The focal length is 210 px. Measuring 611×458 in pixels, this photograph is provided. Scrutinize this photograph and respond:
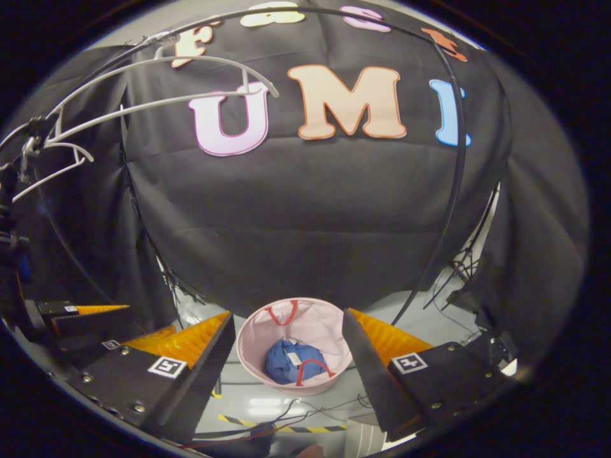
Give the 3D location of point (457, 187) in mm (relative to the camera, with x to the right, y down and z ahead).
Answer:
(292, -91, 300)

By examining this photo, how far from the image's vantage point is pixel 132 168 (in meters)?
0.591

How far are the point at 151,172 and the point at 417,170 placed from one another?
0.994m

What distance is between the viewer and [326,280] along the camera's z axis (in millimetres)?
851

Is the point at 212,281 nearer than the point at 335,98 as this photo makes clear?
No

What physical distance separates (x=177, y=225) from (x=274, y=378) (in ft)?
2.593

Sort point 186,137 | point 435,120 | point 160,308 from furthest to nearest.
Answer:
point 160,308 → point 186,137 → point 435,120

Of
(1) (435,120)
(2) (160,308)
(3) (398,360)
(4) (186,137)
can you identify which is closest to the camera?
(3) (398,360)

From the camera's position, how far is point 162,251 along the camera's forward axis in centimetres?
80.2

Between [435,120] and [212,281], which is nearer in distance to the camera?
[435,120]

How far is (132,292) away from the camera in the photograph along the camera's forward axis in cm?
65.6

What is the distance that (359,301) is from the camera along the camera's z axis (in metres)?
0.959

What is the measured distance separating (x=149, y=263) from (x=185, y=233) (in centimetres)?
31.6

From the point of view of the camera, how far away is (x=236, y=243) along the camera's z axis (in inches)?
29.68

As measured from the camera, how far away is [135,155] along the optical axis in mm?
572

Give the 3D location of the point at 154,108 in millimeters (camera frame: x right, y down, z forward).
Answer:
(-572, -555, 492)

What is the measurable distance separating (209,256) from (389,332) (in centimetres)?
82.5

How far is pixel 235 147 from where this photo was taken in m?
0.594

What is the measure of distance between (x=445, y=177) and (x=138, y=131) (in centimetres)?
120.0

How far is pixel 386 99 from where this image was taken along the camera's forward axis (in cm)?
47.4

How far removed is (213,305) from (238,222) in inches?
30.84

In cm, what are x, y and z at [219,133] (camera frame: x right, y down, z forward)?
(-28.1, -36.8, 57.1)

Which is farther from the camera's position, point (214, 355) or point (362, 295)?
point (362, 295)
